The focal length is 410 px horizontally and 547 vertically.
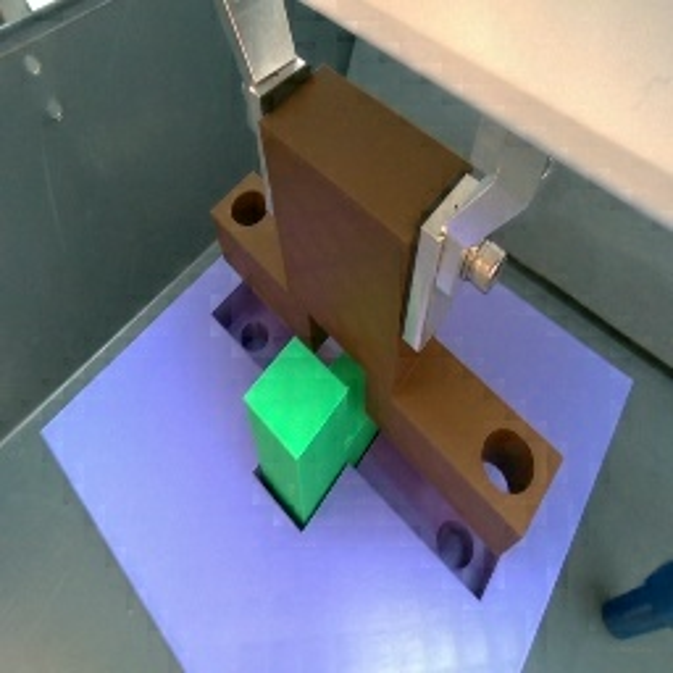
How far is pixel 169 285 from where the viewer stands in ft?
1.076

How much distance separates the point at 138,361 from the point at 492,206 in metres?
0.204

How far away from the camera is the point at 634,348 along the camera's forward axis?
11.89 inches

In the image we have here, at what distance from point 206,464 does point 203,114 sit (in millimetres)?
206

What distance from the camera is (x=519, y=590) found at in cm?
18.1

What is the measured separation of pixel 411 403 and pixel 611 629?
0.163m

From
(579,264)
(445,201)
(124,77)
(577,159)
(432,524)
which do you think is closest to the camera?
(577,159)

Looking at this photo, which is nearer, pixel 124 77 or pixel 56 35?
pixel 56 35

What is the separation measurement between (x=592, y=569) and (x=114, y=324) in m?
0.337

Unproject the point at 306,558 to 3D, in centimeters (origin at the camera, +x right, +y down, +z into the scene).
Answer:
(-1.0, 7.6, 18.7)

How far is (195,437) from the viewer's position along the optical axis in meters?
0.213

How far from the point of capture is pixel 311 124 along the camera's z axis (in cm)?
12.7

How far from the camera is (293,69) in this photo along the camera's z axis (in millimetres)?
134

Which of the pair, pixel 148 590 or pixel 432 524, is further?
pixel 432 524

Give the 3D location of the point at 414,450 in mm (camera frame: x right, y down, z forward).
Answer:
(36, 37, 175)

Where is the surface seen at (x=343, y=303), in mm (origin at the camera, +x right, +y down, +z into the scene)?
(5, -9, 152)

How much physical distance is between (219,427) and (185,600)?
2.49 inches

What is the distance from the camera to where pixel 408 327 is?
0.130 meters

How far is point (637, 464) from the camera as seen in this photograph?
264mm

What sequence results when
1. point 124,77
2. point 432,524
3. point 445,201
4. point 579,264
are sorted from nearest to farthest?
point 445,201 → point 432,524 → point 124,77 → point 579,264

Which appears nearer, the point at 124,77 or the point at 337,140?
the point at 337,140

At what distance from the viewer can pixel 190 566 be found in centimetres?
18.5

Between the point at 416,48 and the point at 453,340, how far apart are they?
0.582 ft
